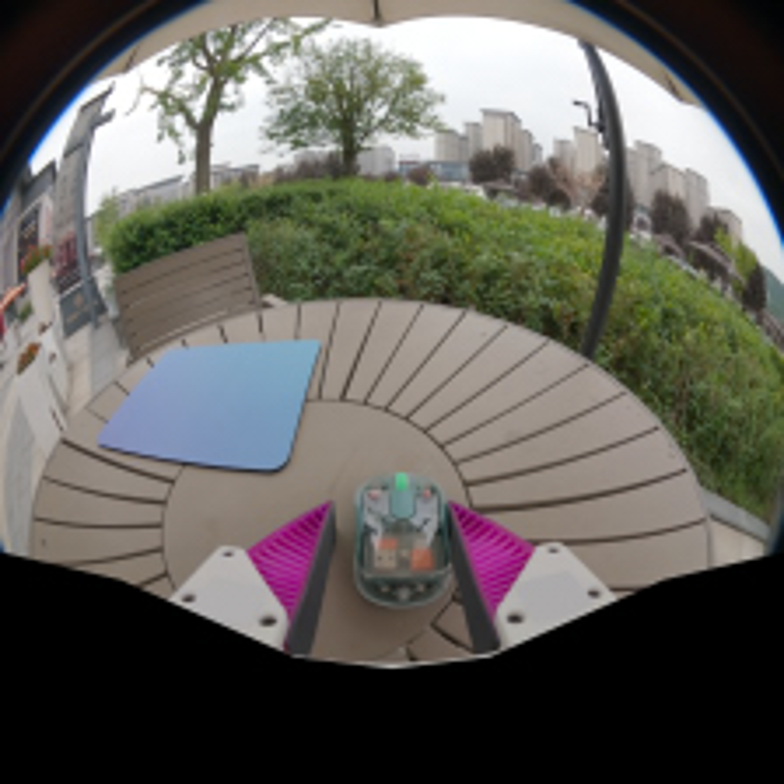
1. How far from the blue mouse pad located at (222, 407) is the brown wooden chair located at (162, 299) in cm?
71.9 centimetres
